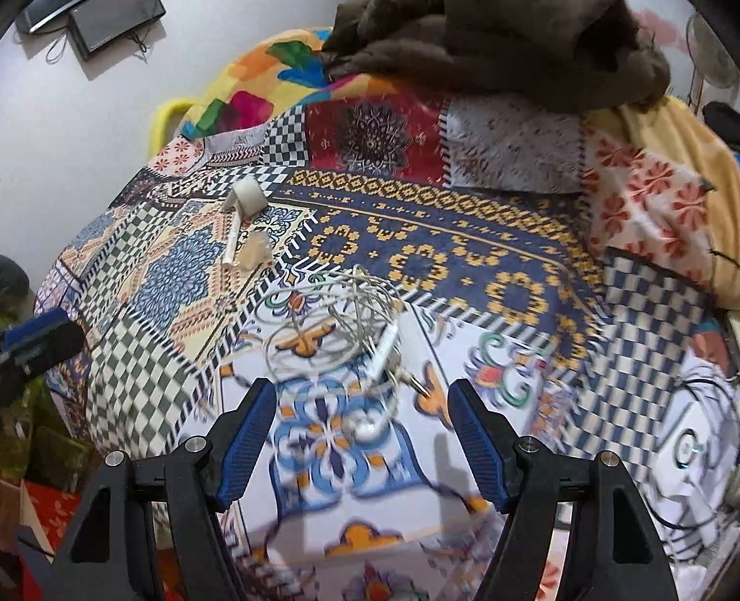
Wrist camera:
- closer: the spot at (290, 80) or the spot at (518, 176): spot at (518, 176)
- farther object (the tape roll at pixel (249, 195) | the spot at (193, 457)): tape roll at pixel (249, 195)
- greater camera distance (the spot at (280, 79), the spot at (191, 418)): spot at (280, 79)
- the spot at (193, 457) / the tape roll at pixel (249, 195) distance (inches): 10
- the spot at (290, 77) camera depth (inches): 19
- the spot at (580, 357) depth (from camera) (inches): 7
